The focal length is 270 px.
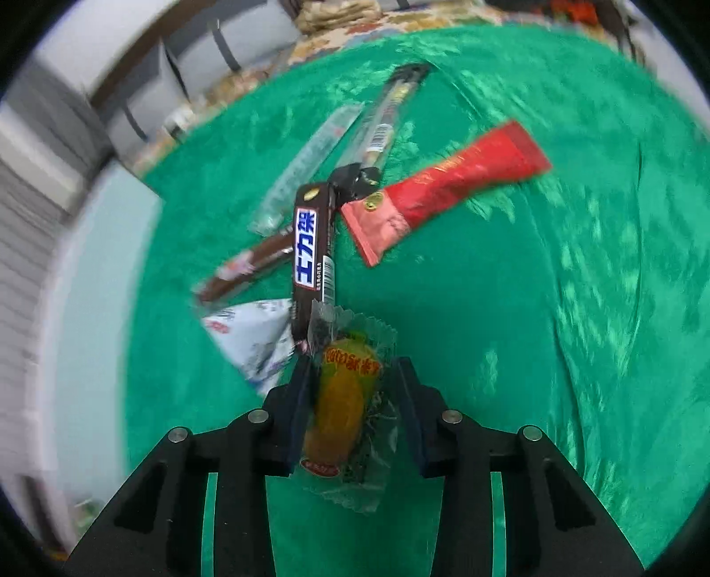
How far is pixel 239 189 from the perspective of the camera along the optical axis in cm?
23.4

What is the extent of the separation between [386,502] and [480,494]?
0.083 metres

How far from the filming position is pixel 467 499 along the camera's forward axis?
1.73 inches

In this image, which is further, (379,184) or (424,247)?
(379,184)

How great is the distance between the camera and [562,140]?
0.139 metres

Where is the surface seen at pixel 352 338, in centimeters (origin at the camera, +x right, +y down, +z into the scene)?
(0.0, 2.0, 12.3)

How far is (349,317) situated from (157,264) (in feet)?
0.824

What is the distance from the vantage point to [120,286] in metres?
0.252

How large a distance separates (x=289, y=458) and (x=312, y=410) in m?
0.046

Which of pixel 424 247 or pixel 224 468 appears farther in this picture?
pixel 424 247

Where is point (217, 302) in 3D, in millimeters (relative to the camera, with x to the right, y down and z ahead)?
(-95, 6, 178)

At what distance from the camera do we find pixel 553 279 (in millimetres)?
115

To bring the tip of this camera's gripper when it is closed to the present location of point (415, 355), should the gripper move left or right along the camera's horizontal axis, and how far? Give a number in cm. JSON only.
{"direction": "right", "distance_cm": 3.0}

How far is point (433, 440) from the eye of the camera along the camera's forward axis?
0.223 feet

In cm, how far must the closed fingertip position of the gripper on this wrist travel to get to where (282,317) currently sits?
5.2

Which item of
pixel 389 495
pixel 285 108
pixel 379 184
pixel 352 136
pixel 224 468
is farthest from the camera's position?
pixel 285 108

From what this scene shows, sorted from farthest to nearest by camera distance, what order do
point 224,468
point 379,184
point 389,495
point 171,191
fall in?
1. point 171,191
2. point 379,184
3. point 389,495
4. point 224,468

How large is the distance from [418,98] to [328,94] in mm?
114

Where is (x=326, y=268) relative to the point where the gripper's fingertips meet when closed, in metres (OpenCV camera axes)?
(-0.015, -0.050, 0.020)

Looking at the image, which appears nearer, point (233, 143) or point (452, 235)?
point (452, 235)

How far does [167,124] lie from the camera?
2.153 feet

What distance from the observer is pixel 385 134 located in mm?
184

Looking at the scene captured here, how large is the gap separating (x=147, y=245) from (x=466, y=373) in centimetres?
37.0

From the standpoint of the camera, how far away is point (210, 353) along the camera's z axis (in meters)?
0.173

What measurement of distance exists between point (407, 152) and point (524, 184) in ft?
0.284

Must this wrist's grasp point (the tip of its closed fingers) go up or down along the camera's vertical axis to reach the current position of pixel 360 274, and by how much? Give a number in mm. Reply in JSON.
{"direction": "up", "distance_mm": 47}

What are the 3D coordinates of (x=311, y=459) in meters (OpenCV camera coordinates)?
(-0.018, 0.075, 0.106)
